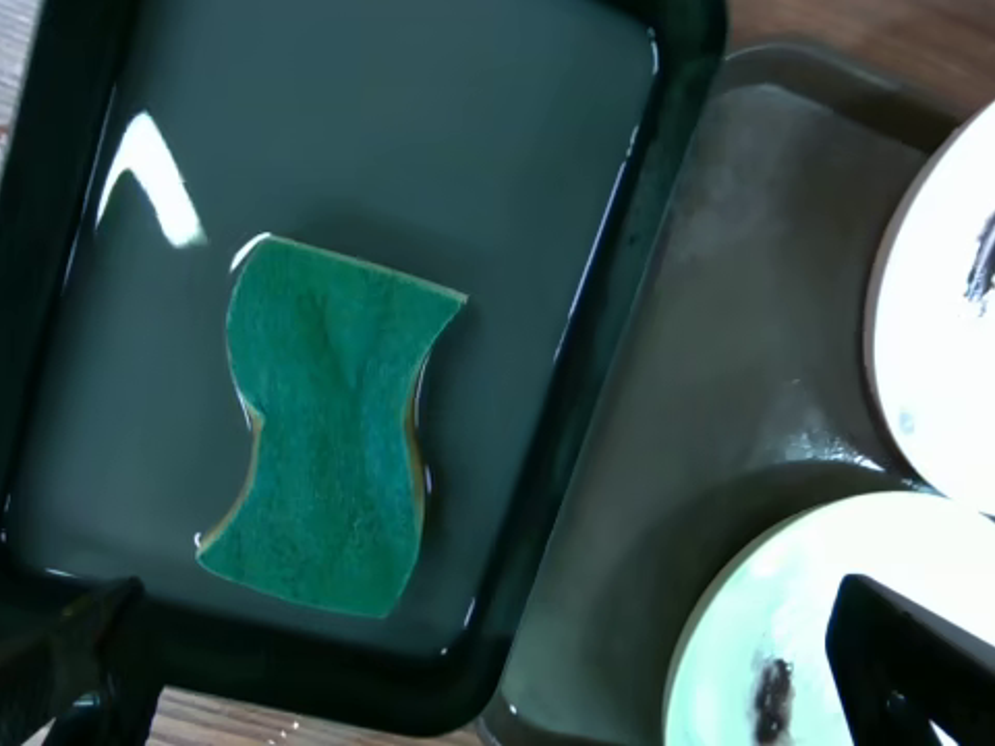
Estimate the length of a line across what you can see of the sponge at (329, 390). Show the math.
Real size ≈ 11.7 cm
Opposite edges: (291, 602), (354, 258)
Size in the image = sqrt((354 - 291)^2 + (602 - 258)^2) = 350 px
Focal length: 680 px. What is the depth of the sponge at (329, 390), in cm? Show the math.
Depth = focal length * real size / size in the image = 680 * 11.7 / 350 = 22.7 cm
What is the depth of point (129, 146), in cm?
22.1
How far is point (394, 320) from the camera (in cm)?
21.3
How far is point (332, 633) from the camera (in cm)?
25.4
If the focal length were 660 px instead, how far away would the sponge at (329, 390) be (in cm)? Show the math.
Depth = focal length * real size / size in the image = 660 * 11.7 / 350 = 22.1 cm
